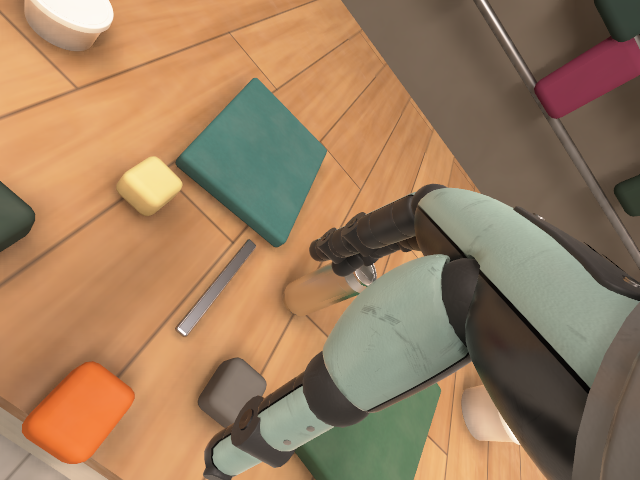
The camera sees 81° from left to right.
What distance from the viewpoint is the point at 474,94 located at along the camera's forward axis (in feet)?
6.489

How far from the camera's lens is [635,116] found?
1.792 metres

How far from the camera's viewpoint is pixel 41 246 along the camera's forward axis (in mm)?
387

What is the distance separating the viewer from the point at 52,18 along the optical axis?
0.442 metres

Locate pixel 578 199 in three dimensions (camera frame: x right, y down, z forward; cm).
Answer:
(144.7, -22.7, 211.1)

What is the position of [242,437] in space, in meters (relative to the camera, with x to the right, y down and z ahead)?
(-0.021, 0.053, 0.100)

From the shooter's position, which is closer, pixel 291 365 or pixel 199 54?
pixel 291 365

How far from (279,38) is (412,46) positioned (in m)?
1.325

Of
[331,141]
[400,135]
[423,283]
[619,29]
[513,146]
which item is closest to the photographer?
[423,283]

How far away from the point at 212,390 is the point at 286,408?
0.360m

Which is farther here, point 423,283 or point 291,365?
point 291,365

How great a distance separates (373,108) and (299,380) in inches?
42.58

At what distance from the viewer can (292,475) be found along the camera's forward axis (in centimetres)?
47.9

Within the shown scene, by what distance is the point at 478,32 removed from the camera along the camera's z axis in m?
1.811

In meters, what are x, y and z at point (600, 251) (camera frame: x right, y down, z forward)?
(1.670, 0.068, 2.246)

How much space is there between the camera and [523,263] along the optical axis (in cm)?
6.7

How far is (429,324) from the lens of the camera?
0.074 metres

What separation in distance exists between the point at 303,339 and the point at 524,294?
0.537 metres

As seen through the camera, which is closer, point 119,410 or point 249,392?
point 119,410

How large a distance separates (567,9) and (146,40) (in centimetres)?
185.1

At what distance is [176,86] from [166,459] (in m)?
0.519

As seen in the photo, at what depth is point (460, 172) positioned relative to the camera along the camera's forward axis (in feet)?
4.577

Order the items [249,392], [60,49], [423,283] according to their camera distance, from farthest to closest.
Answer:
[60,49] → [249,392] → [423,283]
